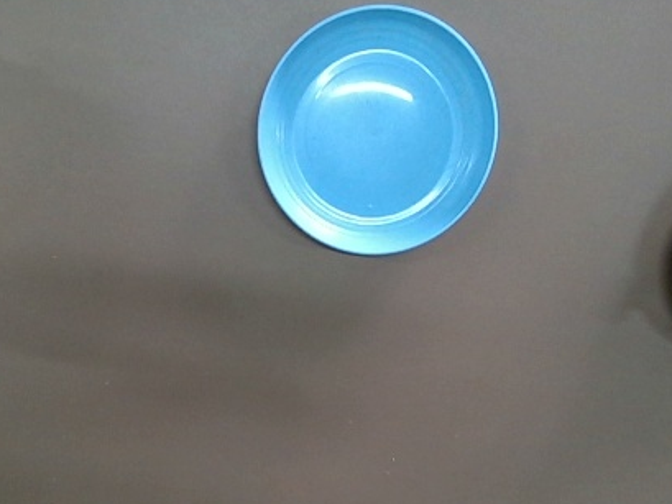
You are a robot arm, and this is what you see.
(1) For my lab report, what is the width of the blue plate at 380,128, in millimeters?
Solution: 198 mm
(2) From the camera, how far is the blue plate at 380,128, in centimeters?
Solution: 54.3 cm
